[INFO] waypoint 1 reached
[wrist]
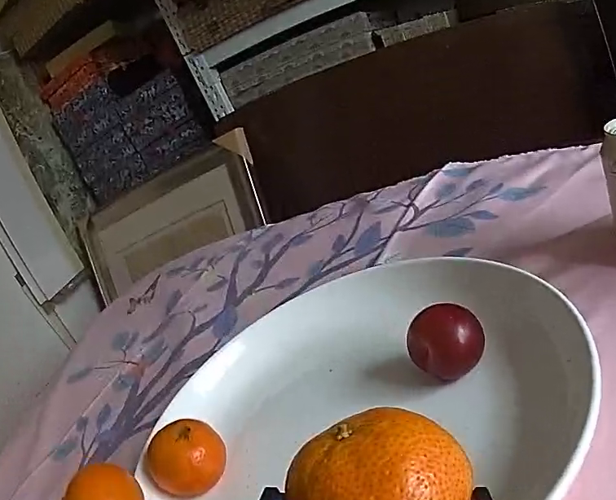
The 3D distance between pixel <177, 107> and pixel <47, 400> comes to 104.7 centimetres.
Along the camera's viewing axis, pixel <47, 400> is 50.4 centimetres out.
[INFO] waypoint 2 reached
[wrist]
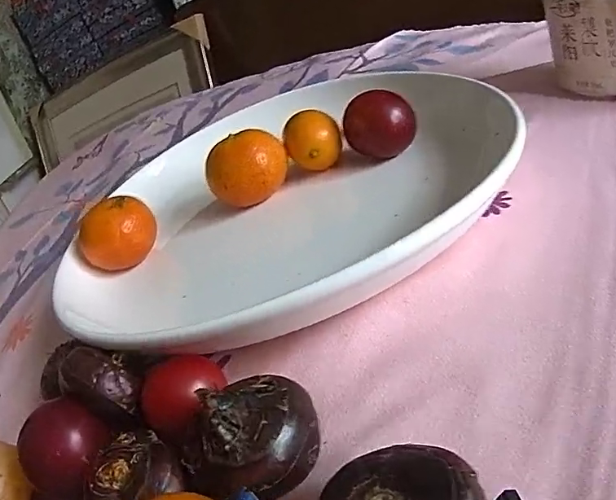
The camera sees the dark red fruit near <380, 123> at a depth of 26.3 centimetres.
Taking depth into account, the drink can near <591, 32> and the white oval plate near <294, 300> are 27.0 centimetres apart.
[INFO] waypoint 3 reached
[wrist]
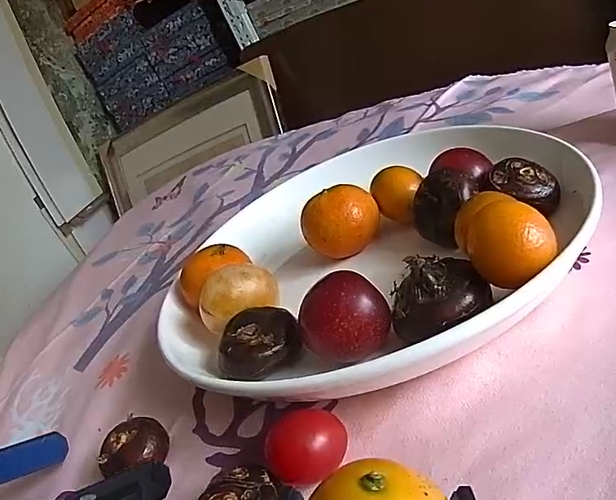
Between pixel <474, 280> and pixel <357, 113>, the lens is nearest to pixel <474, 280>.
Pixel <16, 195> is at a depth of 133.5 centimetres.
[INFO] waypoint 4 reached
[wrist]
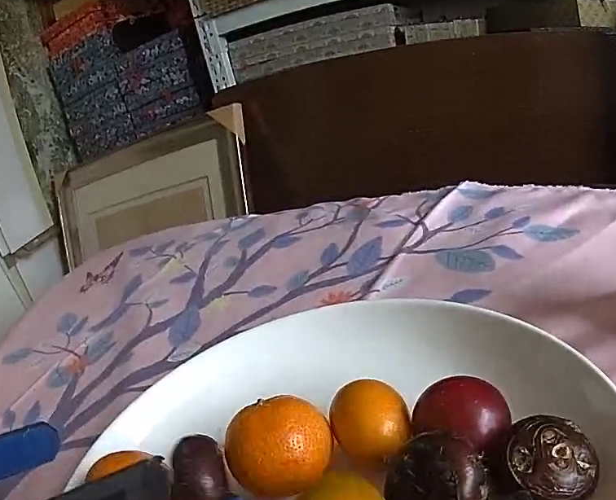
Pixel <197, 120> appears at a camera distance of 117.9 centimetres.
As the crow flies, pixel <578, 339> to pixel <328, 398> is 14.5 centimetres.
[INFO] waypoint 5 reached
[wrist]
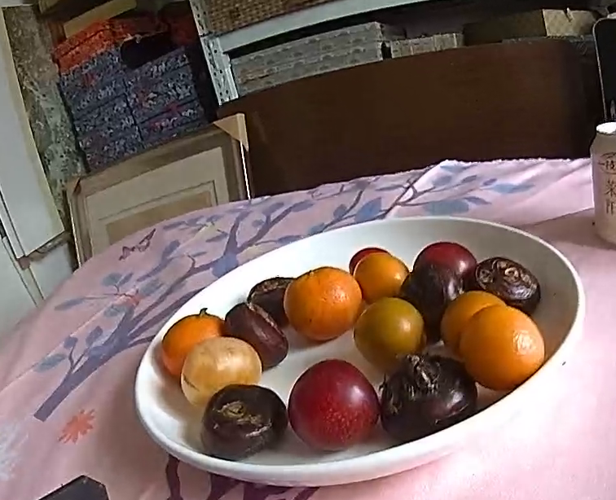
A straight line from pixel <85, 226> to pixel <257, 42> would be 75.2 centimetres long.
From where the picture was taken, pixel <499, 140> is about 107.8 centimetres away.
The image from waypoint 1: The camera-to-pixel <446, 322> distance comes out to 24.5 centimetres.
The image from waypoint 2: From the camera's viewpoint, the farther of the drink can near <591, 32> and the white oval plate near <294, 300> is the drink can.
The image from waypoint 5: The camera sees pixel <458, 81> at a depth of 107.6 centimetres.
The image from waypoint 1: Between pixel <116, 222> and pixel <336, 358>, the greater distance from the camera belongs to pixel <116, 222>.
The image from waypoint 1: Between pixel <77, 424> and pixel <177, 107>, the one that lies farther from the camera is pixel <177, 107>.
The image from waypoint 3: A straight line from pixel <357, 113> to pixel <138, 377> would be 44.2 centimetres long.
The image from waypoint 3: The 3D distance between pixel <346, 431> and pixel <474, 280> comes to 8.1 centimetres.
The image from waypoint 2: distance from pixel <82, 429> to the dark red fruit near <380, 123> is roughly 20.3 centimetres
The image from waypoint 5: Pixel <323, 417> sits 19.7 centimetres from the camera.
